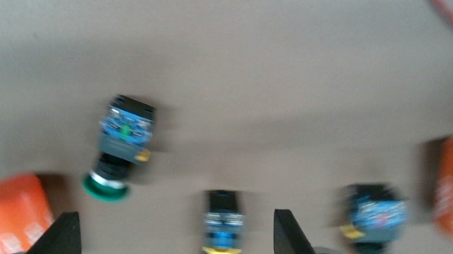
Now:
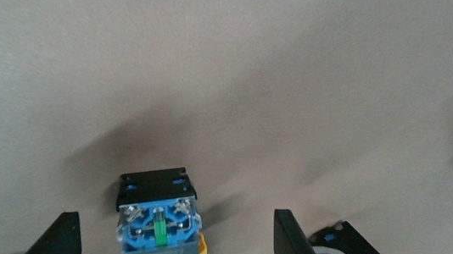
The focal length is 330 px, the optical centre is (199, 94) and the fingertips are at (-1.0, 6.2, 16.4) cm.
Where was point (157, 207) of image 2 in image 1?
[129, 116]
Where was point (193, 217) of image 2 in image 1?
[147, 133]
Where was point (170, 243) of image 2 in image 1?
[128, 140]
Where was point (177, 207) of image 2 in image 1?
[141, 123]
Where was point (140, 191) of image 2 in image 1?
[124, 105]
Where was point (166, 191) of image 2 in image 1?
[138, 112]
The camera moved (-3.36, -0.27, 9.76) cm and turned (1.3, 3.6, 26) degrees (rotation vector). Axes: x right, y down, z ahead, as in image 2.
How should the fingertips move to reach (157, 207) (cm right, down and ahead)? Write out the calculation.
Match in image 1: (129, 116)
Lens distortion: small
With the camera's turn undone = (129, 116) rotated by (-1.3, -3.6, -26) degrees = (126, 157)
Shift in y = 157 - 207 = -50 px
Pixels from centre = 157 - 94 = 63 px
Depth = (focal length * move down - pixels from centre * move ahead) / shift = (330 * (-0.27) - 63 * 9.76) / (-50) = (-89.1 - 614.88) / (-50) = -703.98 / (-50) = 14.1 cm
Right of the camera = (x - centre x) * depth / focal length = (157 - 199) * 14.1 / 330 = -1.8 cm
Down from the camera = (y - centre y) * depth / focal length = (207 - 94) * 14.1 / 330 = 4.8 cm
From the fingertips = (right, down, depth) - fingertips = (-1.8, 4.8, 14.1) - (-1.0, 6.2, 16.4) = (-0.8, -1.4, -2.3) cm
If I closed now, would that point be between the fingertips? maybe
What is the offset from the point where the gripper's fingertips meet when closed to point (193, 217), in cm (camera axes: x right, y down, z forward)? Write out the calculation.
Match in image 1: (147, 133)
Lens distortion: small
With the camera's turn undone = (147, 133) rotated by (-1.3, -3.6, -26) degrees = (150, 165)
Shift in y = 165 - 217 = -52 px
Pixels from centre = 165 - 94 = 71 px
Depth = (focal length * move down - pixels from centre * move ahead) / shift = (330 * (-0.27) - 71 * 9.76) / (-52) = (-89.1 - 692.96) / (-52) = -782.06 / (-52) = 15.0 cm
Right of the camera = (x - centre x) * depth / focal length = (193 - 199) * 15.0 / 330 = -0.3 cm
Down from the camera = (y - centre y) * depth / focal length = (217 - 94) * 15.0 / 330 = 5.6 cm
From the fingertips = (right, down, depth) - fingertips = (-0.3, 5.6, 15.0) - (-1.0, 6.2, 16.4) = (0.7, -0.6, -1.4) cm
If I closed now, would that point be between the fingertips? yes
